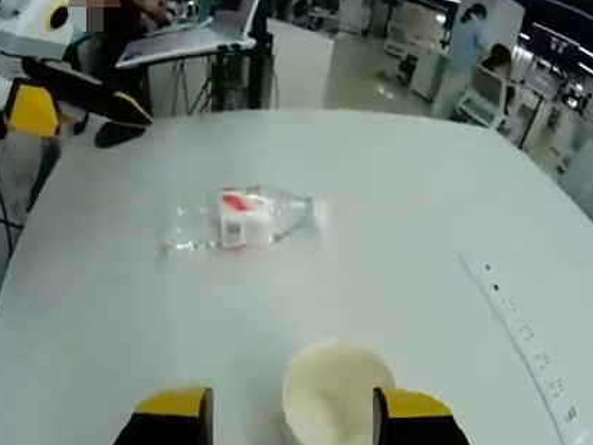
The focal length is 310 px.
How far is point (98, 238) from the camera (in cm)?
31.2
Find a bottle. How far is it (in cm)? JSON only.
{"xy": [258, 215], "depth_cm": 29.1}
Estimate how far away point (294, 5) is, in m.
3.879
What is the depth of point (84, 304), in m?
0.252
